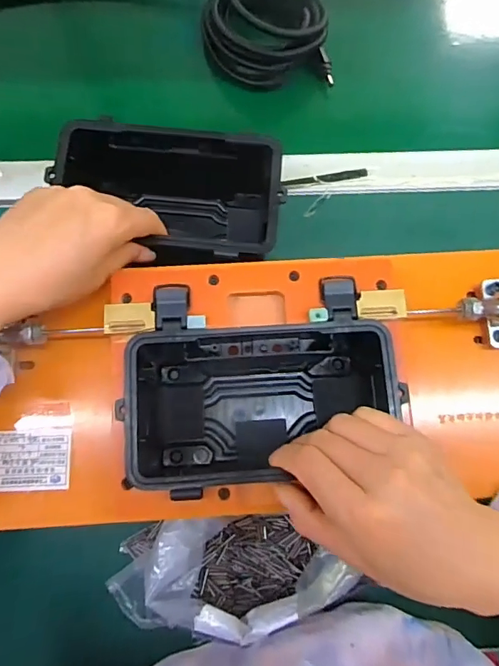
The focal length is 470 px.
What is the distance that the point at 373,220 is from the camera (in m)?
0.457

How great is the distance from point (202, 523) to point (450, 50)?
3.217 ft

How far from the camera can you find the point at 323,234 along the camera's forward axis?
45.3cm

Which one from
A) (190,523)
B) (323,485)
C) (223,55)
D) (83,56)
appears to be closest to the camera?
(323,485)

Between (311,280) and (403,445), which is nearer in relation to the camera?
(403,445)

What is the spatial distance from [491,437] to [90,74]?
0.913m

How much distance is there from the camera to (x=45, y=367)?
341 millimetres

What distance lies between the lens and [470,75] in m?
0.898

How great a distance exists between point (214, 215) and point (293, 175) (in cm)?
9.0

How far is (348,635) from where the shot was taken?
11.75 inches

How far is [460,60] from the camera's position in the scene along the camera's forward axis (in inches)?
35.27

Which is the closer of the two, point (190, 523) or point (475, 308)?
point (475, 308)

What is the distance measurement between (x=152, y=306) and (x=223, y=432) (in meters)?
0.123

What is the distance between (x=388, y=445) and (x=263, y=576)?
18.7cm

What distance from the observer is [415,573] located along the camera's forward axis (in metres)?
0.244

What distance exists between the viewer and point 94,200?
0.298 m

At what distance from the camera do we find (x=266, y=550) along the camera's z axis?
1.254ft

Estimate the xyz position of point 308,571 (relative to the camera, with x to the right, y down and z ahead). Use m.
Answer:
(0.045, 0.181, 0.357)

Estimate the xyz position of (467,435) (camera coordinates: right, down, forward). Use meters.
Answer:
(0.153, 0.072, 0.330)

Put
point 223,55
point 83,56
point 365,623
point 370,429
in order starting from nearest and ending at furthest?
point 370,429 < point 365,623 < point 223,55 < point 83,56

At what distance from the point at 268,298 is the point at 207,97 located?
0.887 m

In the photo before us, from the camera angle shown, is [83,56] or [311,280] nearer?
[311,280]

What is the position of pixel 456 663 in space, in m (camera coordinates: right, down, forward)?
(0.123, 0.197, 0.280)
